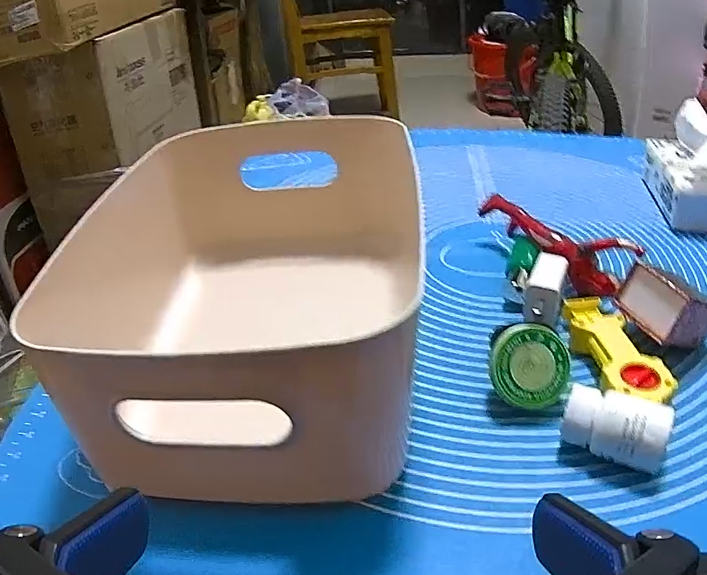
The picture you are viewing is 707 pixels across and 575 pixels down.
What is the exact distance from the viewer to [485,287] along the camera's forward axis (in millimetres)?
459

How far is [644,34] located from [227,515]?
161.0 cm

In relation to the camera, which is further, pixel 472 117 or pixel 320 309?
pixel 472 117

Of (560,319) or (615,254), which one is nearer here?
(560,319)

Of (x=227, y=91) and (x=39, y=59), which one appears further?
(x=227, y=91)

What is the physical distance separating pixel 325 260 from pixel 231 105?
54.50 inches

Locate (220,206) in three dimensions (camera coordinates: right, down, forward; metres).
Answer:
(-0.113, -0.071, 0.500)

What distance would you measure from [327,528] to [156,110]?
3.475 ft

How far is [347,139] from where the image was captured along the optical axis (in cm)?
47.2

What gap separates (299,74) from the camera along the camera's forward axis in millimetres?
2046

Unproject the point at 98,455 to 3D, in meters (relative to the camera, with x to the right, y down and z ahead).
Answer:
(-0.131, 0.083, 0.278)

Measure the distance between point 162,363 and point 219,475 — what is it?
7.8 cm

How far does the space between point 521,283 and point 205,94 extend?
118.2 centimetres

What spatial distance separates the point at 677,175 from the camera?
1.702ft

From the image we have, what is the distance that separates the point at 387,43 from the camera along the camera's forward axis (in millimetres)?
2006

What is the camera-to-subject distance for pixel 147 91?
1099 mm

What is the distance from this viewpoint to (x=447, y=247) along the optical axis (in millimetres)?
514

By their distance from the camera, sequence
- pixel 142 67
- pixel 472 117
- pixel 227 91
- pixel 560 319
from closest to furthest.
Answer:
pixel 560 319 < pixel 142 67 < pixel 227 91 < pixel 472 117

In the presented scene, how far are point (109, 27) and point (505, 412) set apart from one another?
3.215ft

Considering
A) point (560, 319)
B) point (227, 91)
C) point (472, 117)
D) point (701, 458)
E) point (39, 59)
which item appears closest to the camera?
point (701, 458)

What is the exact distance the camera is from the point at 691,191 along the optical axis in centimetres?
50.0

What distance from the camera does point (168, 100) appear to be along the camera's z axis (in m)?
1.186

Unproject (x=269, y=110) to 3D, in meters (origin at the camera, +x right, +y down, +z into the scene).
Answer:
(-0.273, -0.589, 1.902)
